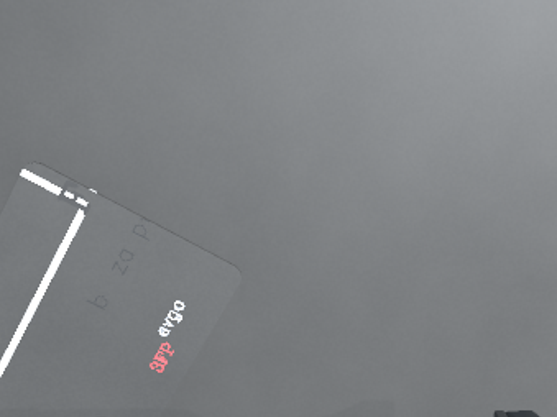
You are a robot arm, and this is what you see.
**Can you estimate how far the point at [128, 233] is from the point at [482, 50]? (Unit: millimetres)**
87

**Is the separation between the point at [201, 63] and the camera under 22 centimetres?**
Yes.

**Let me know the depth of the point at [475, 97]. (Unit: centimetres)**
14.9

